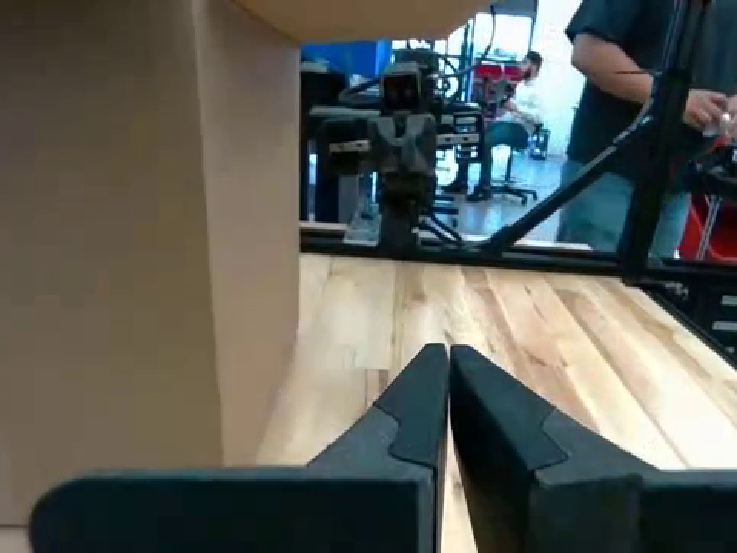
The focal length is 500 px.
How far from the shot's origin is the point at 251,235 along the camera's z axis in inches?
11.37

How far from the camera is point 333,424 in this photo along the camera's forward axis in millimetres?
381

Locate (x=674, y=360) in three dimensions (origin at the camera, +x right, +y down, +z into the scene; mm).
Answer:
(329, 90, 506)

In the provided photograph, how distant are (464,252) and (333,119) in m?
0.297

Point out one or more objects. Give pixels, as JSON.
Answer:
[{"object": "person", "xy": [613, 71]}]

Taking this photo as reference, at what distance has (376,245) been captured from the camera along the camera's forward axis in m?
0.770

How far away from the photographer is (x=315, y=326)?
0.539m

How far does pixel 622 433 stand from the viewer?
380 mm

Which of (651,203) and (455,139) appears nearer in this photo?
(455,139)

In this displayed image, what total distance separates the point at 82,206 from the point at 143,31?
75mm

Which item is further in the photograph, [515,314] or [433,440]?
[515,314]

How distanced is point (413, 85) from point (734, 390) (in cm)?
46.5

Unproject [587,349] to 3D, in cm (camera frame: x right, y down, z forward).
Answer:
(23.8, 7.9, 52.1)

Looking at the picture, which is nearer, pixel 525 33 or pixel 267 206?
pixel 267 206

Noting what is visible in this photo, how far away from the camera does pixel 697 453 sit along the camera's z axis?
35.8cm

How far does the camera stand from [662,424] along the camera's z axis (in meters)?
0.392

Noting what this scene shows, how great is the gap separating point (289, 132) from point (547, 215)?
465mm

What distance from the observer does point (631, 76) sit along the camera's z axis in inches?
41.75
